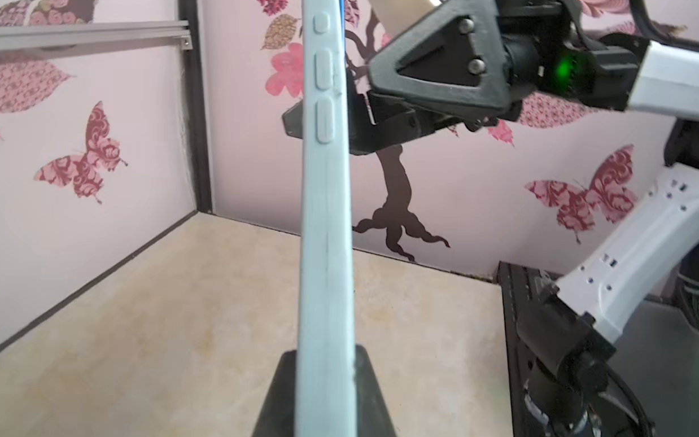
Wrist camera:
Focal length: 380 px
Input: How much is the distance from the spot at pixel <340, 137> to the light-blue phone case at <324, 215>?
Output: 1.6 centimeters
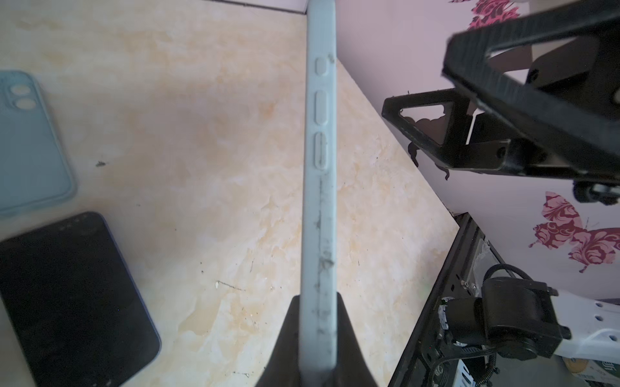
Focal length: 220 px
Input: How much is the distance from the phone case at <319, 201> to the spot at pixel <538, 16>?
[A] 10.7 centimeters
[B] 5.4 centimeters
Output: A
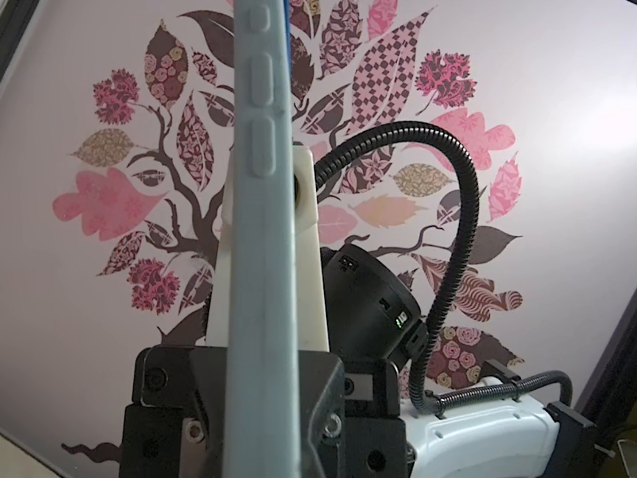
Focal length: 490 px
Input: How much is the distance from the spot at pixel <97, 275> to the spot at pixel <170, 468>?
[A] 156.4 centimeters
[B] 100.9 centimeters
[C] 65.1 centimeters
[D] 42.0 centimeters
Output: C
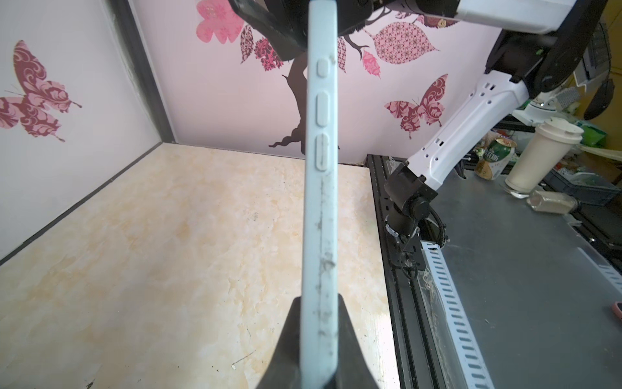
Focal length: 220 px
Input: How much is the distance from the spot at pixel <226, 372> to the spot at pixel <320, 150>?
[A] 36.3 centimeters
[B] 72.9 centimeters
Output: A
